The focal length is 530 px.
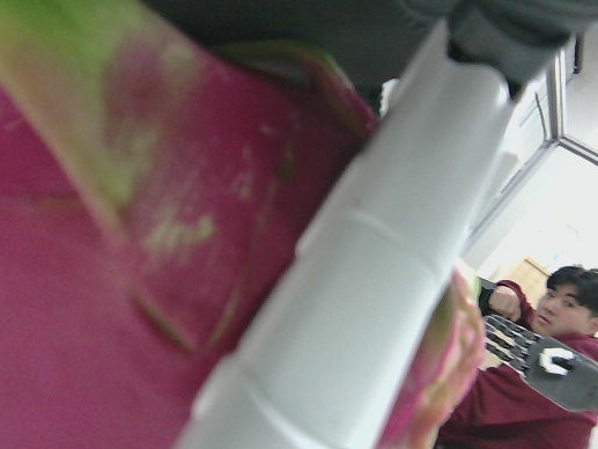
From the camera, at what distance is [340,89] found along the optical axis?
8.6 centimetres

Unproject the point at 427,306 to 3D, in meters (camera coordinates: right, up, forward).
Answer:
(0.016, -0.010, 0.068)

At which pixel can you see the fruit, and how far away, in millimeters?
(57,328), 76 millimeters

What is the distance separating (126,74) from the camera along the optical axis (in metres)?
0.069

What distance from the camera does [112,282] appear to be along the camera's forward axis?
0.249ft

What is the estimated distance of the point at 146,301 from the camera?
75mm

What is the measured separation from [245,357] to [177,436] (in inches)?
0.91

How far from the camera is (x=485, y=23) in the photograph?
6.7 cm

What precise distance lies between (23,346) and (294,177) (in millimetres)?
46

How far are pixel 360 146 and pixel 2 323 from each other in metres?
0.059

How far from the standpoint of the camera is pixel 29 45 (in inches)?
2.51

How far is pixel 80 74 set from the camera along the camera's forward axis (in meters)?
0.066

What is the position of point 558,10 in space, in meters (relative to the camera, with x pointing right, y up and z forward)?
(0.031, 0.025, 0.063)

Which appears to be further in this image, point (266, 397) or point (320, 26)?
point (320, 26)

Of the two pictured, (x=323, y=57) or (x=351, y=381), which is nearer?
(x=351, y=381)

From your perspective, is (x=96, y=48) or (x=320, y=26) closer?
(x=96, y=48)

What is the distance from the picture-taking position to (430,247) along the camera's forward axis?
0.068m

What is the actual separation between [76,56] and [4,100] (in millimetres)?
23
